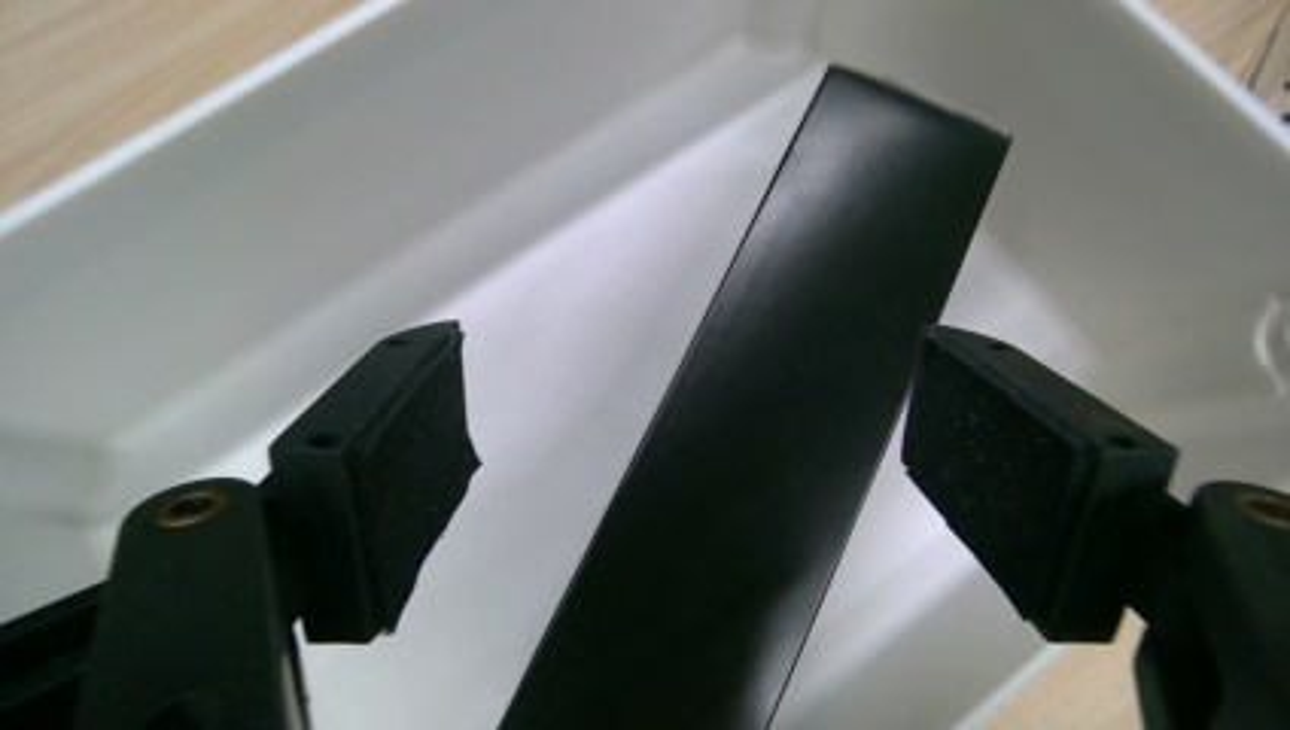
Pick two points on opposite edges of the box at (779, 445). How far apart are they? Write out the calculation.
Real size ~ 4.8 cm
Edge pixels: (666, 389), (865, 488)
Size in the image = sqrt((865 - 666)**2 + (488 - 389)**2) = 222 px
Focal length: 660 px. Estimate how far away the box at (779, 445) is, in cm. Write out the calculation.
Depth = focal length * real size / size in the image = 660 * 4.8 / 222 = 14.3 cm
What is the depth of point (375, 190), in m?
0.185
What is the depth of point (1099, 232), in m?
0.176
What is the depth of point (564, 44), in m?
0.184
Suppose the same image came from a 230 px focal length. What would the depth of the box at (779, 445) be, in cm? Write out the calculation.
Depth = focal length * real size / size in the image = 230 * 4.8 / 222 = 5.0 cm
